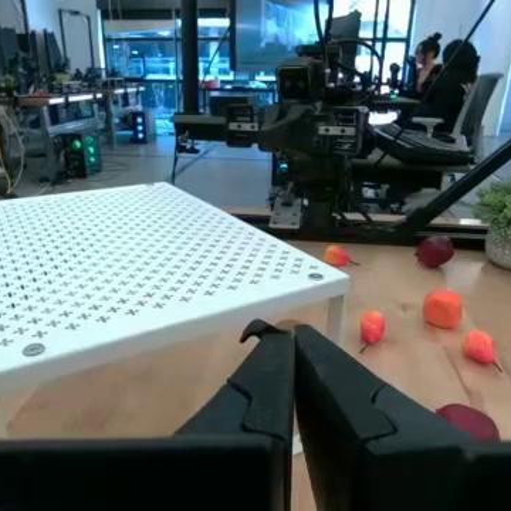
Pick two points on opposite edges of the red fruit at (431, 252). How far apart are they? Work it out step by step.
Actual size ~ 4.9 cm
Edge pixels: (419, 259), (451, 243)
Size in the image = sqrt((451 - 419)**2 + (259 - 243)**2) = 36 px
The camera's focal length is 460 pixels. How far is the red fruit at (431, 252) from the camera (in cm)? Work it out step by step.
Distance from the camera = focal length * actual size / size in the image = 460 * 4.9 / 36 = 62.6 cm
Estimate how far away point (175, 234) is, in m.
0.372
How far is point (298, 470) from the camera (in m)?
0.322
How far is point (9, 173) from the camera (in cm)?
447.2
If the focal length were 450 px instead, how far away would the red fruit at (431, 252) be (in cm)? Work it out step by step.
Distance from the camera = focal length * actual size / size in the image = 450 * 4.9 / 36 = 61.2 cm
